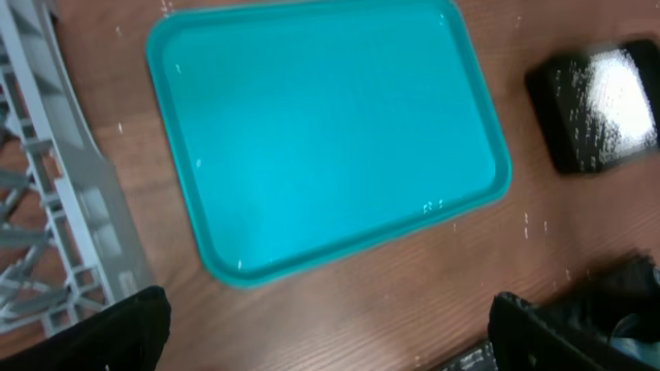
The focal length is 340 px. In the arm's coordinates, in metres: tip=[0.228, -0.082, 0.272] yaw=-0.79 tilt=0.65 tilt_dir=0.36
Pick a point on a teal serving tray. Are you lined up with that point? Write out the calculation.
Teal serving tray: at (333, 130)
Going straight down, the gripper lands at: (252, 249)
Gap right in the image ≈ 0.091 m
Gap up in the image ≈ 0.141 m
Image right, in the arm's axes = (cos(yaw), sin(yaw)) = (cos(-0.79), sin(-0.79)) = (0.704, -0.710)
Image up, in the arm's axes = (-sin(yaw), cos(yaw)) = (0.710, 0.704)
Move = gap right · image right + gap up · image up = 0.091 · (0.704, -0.710) + 0.141 · (0.710, 0.704) = (0.164, 0.035) m
Goal = tip + move = (0.228, -0.082) + (0.164, 0.035) = (0.392, -0.047) m
Length of the move = √(0.164² + 0.035²) = 0.168 m
Lined up (within 0.02 m)? 0.168 ≥ 0.02, so no
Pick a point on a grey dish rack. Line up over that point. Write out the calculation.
Grey dish rack: at (88, 231)
Going straight down, the gripper lands at: (252, 249)
Gap right in the image ≈ -0.119 m
Gap up in the image ≈ 0.019 m
Image right, in the arm's axes = (cos(yaw), sin(yaw)) = (cos(-0.79), sin(-0.79)) = (0.704, -0.710)
Image up, in the arm's axes = (-sin(yaw), cos(yaw)) = (0.710, 0.704)
Move = gap right · image right + gap up · image up = -0.119 · (0.704, -0.710) + 0.019 · (0.710, 0.704) = (-0.070, 0.098) m
Goal = tip + move = (0.228, -0.082) + (-0.070, 0.098) = (0.158, 0.016) m
Length of the move = √((-0.070)² + 0.098²) = 0.120 m
Lined up before moving (within 0.02 m)? 0.120 ≥ 0.02, so no
